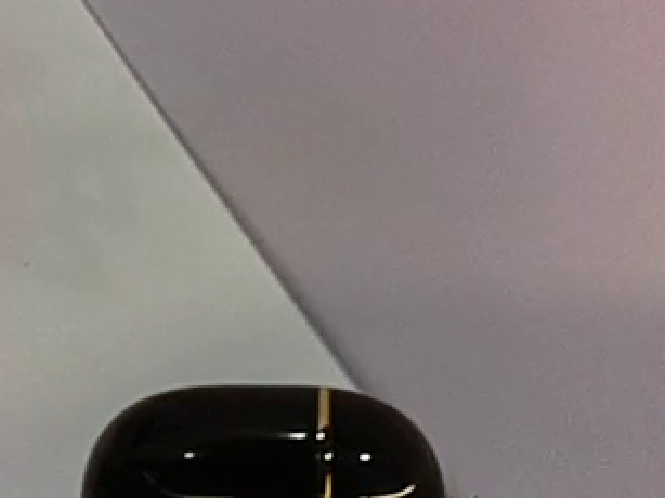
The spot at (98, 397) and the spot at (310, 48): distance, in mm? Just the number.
305
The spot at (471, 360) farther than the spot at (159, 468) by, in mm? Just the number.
479
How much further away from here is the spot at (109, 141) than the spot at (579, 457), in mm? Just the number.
105
